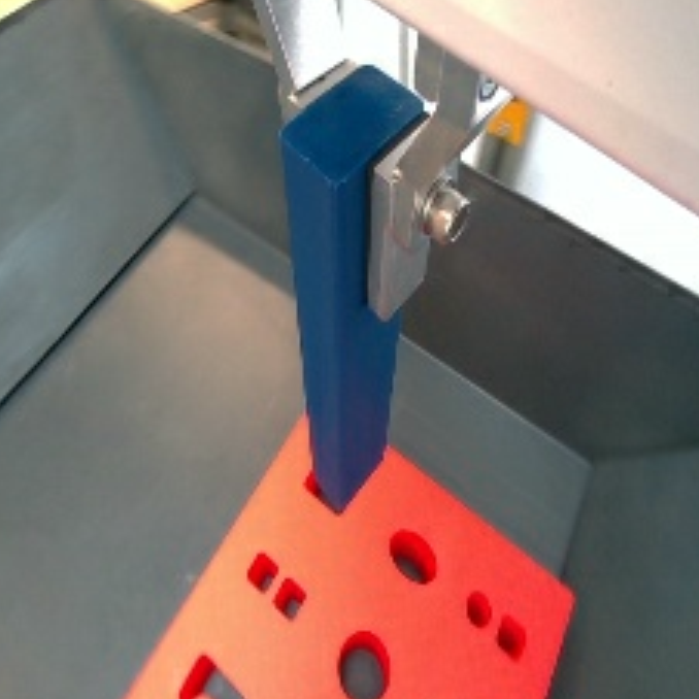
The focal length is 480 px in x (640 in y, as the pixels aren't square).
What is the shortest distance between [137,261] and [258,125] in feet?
0.602

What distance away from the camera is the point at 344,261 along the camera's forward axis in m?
0.132

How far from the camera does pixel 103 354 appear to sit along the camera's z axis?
1.587ft

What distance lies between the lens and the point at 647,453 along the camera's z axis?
418 mm

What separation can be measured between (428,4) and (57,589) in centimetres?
44.2

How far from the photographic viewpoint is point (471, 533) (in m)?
0.372

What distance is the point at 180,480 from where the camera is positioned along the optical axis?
0.431 metres

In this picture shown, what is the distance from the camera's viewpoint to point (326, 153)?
116 millimetres

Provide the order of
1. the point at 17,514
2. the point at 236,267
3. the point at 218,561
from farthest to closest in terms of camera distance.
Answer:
the point at 236,267
the point at 17,514
the point at 218,561

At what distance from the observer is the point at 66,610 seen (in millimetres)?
381

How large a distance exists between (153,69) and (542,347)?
18.20 inches

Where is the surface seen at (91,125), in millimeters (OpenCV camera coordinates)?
(-280, -182, 511)

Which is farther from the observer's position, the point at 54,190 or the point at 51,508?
the point at 54,190

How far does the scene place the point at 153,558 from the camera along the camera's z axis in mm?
401

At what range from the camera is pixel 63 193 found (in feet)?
1.611

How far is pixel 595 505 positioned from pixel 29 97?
0.617 metres

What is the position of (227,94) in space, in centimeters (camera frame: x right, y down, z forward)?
(-12.5, -19.6, 48.7)

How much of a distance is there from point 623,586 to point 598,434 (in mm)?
106

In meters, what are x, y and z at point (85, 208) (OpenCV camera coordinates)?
(-0.282, -0.113, 0.504)

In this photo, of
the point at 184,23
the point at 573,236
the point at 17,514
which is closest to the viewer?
the point at 573,236

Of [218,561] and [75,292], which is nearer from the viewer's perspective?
[218,561]

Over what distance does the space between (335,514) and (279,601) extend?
63 mm

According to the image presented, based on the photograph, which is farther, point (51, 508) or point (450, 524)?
point (51, 508)
